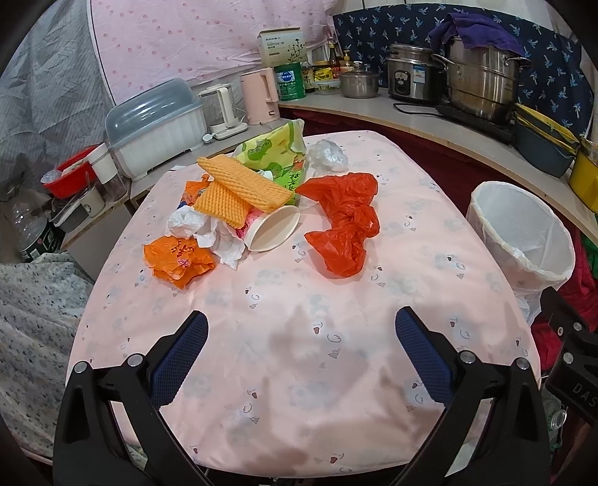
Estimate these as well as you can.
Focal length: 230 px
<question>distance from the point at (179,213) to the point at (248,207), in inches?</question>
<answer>Roughly 5.0 inches.</answer>
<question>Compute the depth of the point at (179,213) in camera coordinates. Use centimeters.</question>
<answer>Roughly 33.2 centimeters.</answer>
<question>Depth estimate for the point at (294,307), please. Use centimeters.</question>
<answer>Roughly 23.7 centimeters.</answer>
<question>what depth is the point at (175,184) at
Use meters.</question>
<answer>Roughly 0.533 meters.</answer>
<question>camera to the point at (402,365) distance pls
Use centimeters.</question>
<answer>Roughly 17.2 centimeters.</answer>
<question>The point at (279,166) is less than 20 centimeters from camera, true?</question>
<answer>No.</answer>
